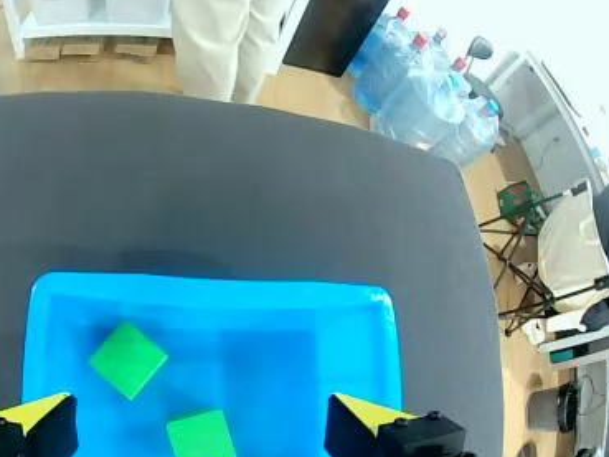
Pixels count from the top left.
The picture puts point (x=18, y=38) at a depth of 35 in.
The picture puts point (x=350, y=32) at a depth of 52 in.
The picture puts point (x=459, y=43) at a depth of 57 in.
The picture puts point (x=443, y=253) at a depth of 12 in.
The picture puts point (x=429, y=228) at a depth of 13 in.
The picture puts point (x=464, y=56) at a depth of 56 in.
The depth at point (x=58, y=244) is 7 in.
